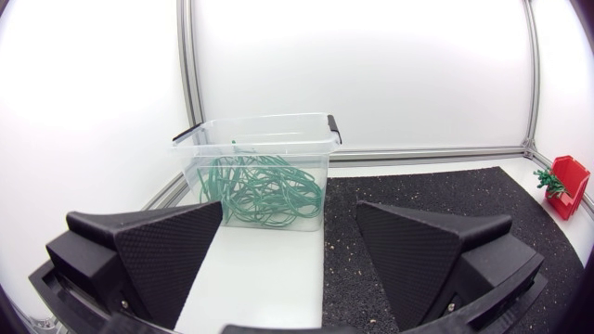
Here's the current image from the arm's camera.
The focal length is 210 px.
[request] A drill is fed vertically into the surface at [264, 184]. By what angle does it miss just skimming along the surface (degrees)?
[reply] 6 deg
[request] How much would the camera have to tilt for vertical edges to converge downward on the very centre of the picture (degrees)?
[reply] 64 deg
